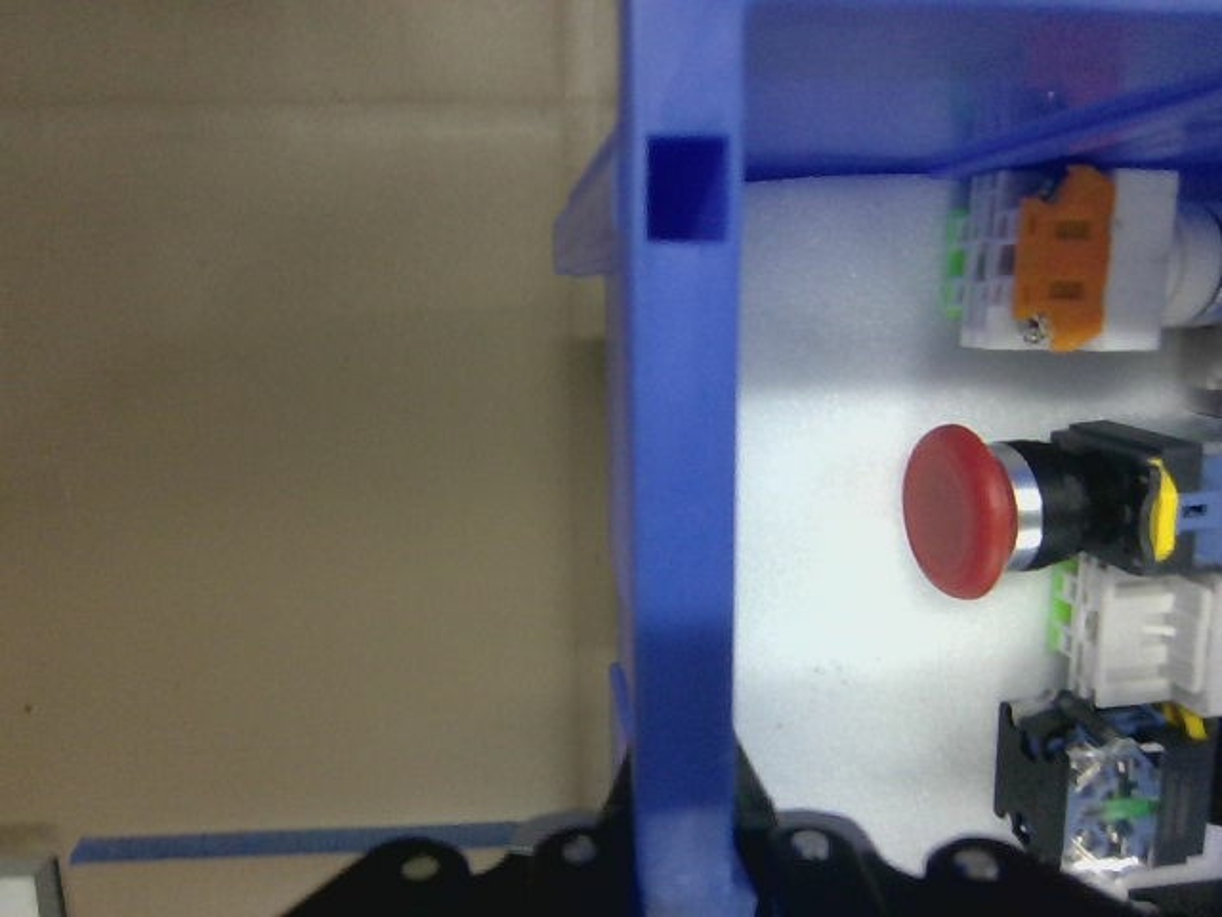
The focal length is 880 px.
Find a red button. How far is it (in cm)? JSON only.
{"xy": [963, 509], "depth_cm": 23.6}
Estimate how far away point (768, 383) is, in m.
0.257
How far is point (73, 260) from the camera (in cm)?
27.2
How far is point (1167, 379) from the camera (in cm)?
26.3
